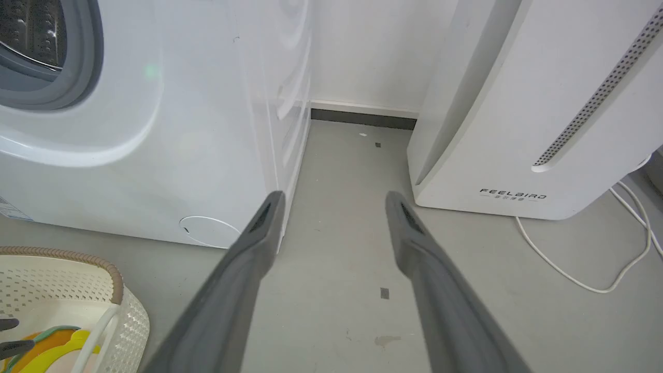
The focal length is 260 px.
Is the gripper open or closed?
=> The gripper is open, with a clear gap between its two fingers.
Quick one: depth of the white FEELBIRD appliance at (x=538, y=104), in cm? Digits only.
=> 38.0
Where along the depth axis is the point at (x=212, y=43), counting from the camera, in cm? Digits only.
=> 21.2
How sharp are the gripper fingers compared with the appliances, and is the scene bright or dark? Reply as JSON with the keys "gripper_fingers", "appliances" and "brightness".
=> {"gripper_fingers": "blurry", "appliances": "sharper", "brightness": "bright"}
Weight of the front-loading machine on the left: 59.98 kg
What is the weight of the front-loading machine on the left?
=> The front-loading machine on the left weighs 59.98 kg.
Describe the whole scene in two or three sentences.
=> A gripper with two dark fingers points over a grey floor towards a pale wall. A white front-loading machine with a round door stands on the left, and a white appliance with a perforated strip and a cable stands on the right. A cream basket holding a few colourful items sits in the lower left corner.
